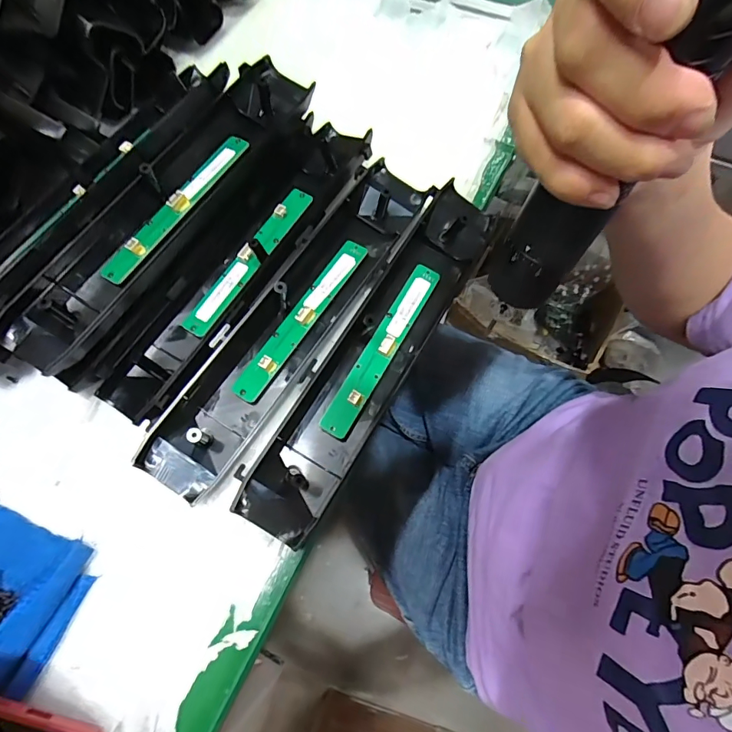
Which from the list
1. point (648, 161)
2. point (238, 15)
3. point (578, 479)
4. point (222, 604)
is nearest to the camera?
point (648, 161)

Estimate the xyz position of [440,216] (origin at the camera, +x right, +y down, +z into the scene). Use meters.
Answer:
(0.057, -0.114, 0.335)

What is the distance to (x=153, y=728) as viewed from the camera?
0.236m

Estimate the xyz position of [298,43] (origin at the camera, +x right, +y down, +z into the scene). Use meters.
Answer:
(-0.076, -0.365, 0.498)

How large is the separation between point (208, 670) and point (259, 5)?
57.8 cm

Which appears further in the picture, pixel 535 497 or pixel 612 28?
pixel 535 497

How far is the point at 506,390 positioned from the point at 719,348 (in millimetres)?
209

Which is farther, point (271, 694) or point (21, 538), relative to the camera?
point (271, 694)

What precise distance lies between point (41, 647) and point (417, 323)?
29.6cm

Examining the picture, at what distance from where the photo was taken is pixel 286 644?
36.61 inches

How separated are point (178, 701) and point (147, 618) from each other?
0.047 m

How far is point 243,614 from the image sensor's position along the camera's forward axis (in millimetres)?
257

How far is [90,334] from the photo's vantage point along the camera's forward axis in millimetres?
279

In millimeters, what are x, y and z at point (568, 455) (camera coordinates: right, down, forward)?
(164, 72, 357)

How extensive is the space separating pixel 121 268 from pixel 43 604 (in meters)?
0.202

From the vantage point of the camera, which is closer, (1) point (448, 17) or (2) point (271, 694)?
(1) point (448, 17)

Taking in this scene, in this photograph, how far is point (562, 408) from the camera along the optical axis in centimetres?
43.1

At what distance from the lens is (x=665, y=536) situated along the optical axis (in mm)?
222

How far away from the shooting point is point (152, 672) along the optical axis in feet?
0.812

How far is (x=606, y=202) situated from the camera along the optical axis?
0.164 metres

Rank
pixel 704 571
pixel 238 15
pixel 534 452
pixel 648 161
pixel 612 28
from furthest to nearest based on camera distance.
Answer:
pixel 238 15 > pixel 534 452 > pixel 704 571 > pixel 648 161 > pixel 612 28

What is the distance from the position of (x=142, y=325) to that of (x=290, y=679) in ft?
2.990

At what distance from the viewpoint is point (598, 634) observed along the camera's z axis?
0.742 ft
